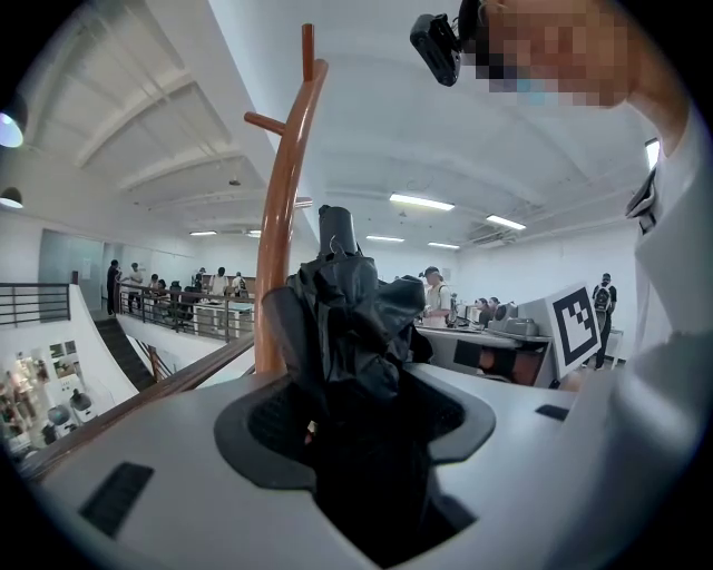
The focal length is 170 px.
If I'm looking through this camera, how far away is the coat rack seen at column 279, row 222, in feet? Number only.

0.5

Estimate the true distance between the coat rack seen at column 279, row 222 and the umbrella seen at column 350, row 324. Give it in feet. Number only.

0.4

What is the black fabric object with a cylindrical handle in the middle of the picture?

It looks like a folded black umbrella.

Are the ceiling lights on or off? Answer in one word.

On

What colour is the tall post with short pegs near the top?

Reddish brown

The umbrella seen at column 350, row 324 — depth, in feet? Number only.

0.3

